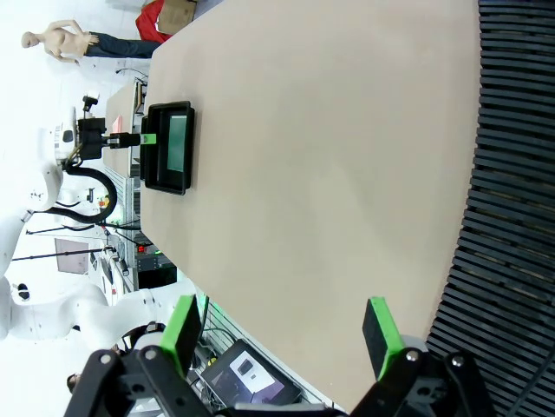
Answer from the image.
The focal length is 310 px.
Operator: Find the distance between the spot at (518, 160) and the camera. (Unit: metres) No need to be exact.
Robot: The spot at (518, 160) sits about 0.17 m away.
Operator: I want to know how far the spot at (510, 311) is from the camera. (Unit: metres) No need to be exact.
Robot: Depth: 0.18 m.
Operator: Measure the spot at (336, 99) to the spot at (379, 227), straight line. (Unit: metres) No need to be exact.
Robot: Roughly 0.15 m in a straight line.
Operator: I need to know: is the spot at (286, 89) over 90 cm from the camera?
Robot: no
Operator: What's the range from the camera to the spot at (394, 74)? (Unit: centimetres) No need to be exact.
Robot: Roughly 27 cm.
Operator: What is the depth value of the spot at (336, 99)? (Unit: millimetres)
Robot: Somewhere near 326 mm.
